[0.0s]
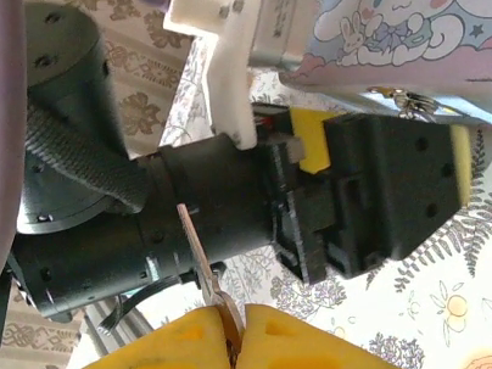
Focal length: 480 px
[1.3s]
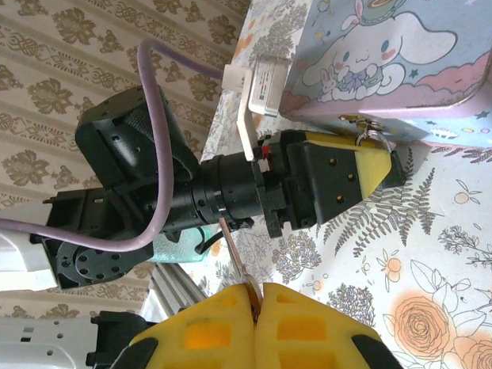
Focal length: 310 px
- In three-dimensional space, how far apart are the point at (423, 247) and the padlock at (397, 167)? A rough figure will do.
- 61 millimeters
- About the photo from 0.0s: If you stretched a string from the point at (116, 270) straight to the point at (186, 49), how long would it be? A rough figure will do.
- 609 millimeters
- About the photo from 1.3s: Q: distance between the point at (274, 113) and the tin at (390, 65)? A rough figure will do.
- 81 millimeters
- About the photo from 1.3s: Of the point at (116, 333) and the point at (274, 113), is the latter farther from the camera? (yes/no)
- no
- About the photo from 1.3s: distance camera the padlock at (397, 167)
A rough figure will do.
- 232 millimeters
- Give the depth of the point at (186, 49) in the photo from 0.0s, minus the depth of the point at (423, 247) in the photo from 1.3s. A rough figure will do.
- 517 millimeters
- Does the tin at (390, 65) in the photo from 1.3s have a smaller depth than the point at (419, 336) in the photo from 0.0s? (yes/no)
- yes
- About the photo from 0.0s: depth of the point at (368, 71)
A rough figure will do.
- 232 millimeters
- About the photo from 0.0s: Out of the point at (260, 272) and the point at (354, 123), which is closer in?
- the point at (354, 123)
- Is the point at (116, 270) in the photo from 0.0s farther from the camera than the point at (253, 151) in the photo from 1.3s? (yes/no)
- no
